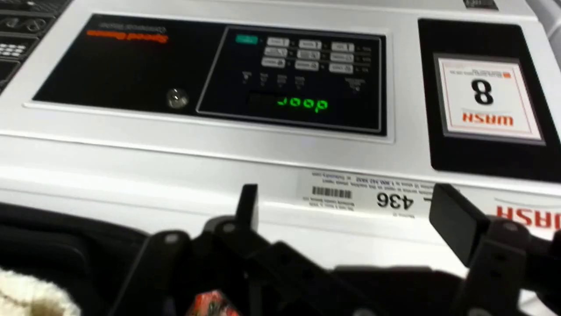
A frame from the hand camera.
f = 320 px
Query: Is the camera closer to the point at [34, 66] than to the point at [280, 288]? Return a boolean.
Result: False
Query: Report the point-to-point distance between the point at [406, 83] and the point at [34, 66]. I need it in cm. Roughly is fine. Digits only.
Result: 36
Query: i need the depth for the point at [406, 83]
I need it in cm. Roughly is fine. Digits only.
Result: 30
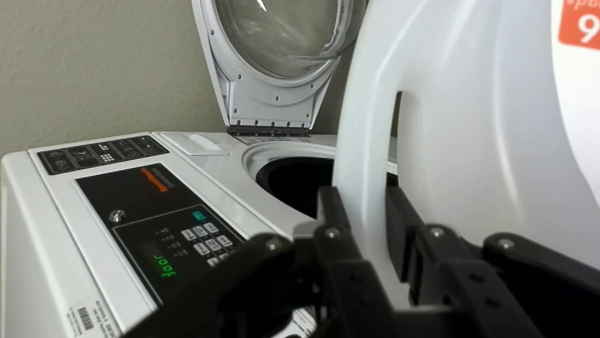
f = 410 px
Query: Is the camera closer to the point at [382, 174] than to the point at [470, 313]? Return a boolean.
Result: False
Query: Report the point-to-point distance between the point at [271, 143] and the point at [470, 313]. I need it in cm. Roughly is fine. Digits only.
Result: 82
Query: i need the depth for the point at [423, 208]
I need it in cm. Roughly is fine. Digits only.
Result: 19
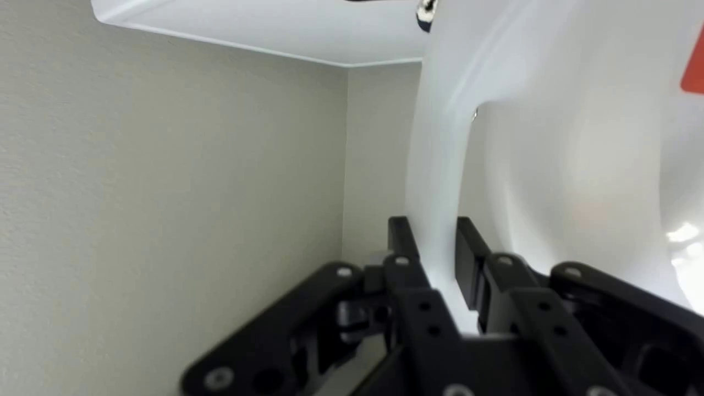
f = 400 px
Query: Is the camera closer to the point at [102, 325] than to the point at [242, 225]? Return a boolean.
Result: True
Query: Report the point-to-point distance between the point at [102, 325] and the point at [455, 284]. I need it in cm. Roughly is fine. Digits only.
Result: 97
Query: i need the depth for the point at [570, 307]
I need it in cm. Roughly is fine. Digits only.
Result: 12
